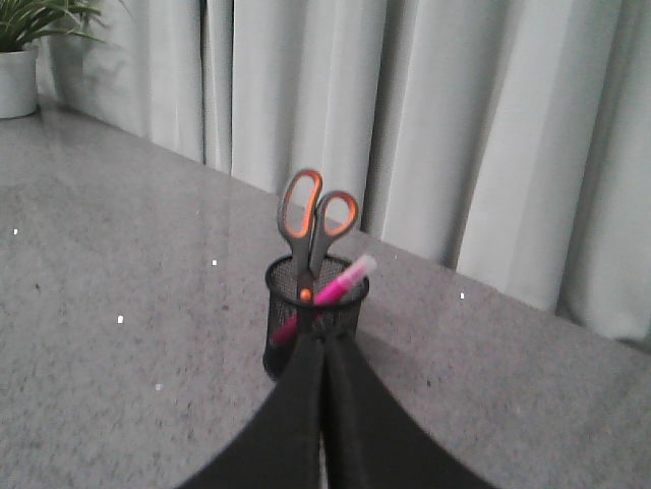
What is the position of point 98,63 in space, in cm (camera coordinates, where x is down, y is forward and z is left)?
(-33.8, 99.9, 45.9)

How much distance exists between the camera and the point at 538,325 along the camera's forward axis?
56.6cm

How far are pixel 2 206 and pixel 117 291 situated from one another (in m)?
0.267

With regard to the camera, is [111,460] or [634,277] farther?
[634,277]

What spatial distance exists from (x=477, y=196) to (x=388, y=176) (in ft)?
0.433

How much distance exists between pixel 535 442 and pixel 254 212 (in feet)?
1.561

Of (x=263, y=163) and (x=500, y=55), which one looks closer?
(x=500, y=55)

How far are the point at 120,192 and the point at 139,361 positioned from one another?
0.380 meters

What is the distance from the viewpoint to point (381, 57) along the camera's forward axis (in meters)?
0.667

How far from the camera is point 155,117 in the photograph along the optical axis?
37.88 inches

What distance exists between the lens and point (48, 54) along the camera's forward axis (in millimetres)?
1103

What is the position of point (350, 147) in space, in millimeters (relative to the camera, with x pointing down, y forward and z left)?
(-121, 693, -29)

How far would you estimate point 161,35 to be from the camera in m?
0.882

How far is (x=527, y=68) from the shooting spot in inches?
21.07

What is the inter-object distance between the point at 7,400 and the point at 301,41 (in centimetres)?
57.9

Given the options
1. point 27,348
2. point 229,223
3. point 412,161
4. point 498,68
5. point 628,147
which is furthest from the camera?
point 229,223

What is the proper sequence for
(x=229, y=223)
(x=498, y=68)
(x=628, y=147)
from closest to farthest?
(x=628, y=147), (x=498, y=68), (x=229, y=223)

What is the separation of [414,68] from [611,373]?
397mm

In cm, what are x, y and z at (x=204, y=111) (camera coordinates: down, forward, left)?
(-21.4, 87.7, 21.8)

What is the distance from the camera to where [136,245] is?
0.615 metres

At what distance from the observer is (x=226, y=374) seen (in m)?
0.439

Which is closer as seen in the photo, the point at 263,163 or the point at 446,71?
the point at 446,71

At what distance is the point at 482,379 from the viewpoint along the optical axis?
0.475 metres
